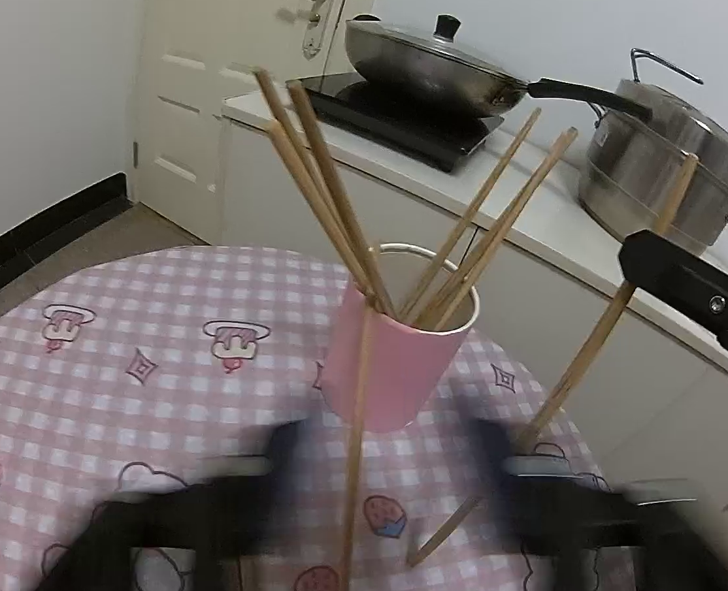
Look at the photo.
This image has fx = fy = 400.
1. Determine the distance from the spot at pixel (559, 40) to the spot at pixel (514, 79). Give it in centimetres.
34.4 centimetres.
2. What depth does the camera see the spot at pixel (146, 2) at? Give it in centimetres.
99.8 centimetres.
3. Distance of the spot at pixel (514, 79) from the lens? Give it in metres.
0.480 metres.
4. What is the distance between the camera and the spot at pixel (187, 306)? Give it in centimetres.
31.7 centimetres.
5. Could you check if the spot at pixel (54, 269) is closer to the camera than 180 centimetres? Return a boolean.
True
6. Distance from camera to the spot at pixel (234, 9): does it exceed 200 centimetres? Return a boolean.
False
